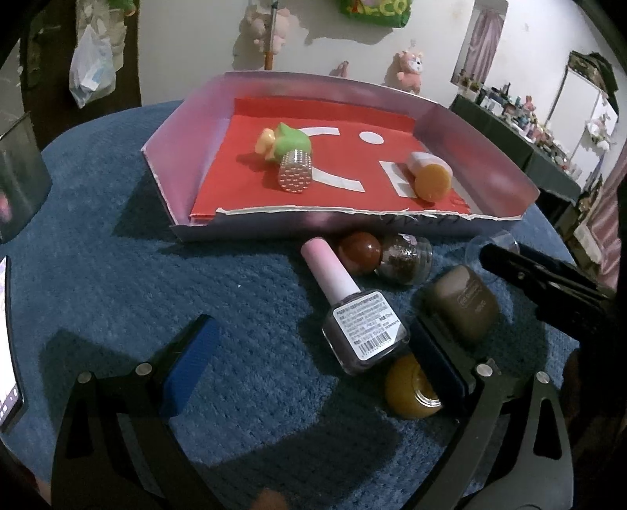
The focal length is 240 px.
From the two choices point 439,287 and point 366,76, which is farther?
point 366,76

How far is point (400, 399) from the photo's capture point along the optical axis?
0.298 feet

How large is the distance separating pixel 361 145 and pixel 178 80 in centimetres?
119.9

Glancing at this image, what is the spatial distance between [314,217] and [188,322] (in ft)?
0.281

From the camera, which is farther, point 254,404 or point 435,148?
point 435,148

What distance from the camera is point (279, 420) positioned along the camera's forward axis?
89mm

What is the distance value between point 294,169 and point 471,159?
238 millimetres

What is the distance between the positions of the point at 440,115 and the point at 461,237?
0.225 m

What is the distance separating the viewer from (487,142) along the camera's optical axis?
21.3 cm

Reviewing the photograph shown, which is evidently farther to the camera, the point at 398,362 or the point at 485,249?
the point at 485,249

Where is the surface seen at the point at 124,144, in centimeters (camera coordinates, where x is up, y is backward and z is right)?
(13.5, -21.7, -23.7)

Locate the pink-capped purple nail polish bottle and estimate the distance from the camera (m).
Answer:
[362,327], 0.105 m

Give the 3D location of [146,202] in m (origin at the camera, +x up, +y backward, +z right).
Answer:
(0.038, -0.158, -0.132)

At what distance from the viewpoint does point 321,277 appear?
129mm

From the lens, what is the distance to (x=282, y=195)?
178mm

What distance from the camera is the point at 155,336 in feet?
0.332

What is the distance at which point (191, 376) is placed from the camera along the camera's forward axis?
7.6 centimetres

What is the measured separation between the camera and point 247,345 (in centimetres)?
11.0
